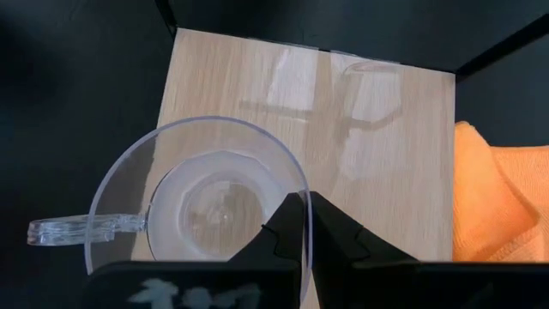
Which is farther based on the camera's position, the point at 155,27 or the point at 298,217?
the point at 155,27

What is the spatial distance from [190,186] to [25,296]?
6.06 inches

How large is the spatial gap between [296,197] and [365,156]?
9.9cm

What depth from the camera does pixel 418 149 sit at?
0.186 metres

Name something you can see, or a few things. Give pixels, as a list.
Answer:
- clear glass cup (202,206)

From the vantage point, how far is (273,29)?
237 mm

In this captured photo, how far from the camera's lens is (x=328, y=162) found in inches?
7.02

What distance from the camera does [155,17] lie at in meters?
0.228

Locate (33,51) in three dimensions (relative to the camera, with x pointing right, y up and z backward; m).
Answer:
(-0.189, 0.083, -0.213)

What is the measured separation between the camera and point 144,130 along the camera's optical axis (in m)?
0.213

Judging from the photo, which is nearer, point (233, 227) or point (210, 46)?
point (233, 227)

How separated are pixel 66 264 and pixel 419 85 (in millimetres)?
278

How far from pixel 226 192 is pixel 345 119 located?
92 millimetres

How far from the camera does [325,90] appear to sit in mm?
185

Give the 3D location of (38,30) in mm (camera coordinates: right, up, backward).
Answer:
(-187, 100, -215)

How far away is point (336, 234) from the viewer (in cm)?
7.0

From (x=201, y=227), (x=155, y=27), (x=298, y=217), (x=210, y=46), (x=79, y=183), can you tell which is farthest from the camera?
(x=155, y=27)

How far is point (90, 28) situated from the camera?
220 mm
